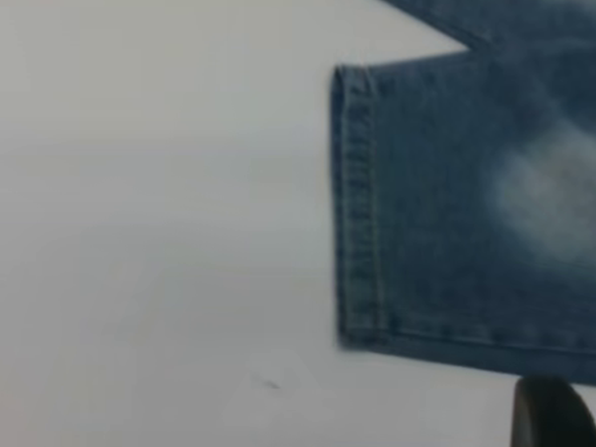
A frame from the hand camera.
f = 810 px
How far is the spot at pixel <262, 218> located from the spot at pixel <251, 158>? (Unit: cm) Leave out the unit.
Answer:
4.1
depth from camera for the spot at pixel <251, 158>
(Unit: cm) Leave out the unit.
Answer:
48.1
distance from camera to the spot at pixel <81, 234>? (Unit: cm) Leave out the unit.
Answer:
44.6
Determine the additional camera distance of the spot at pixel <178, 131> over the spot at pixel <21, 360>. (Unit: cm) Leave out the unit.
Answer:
8.1
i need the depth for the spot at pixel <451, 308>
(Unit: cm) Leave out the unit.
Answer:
44.0
